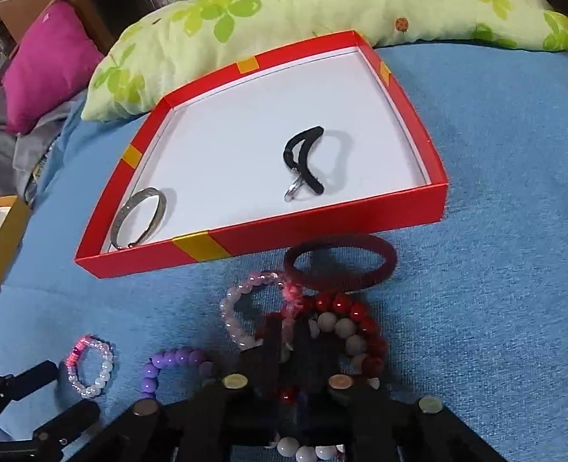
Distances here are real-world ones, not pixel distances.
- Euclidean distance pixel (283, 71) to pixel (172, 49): 17.9 centimeters
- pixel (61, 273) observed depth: 24.7 centimeters
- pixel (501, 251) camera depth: 12.1 centimeters
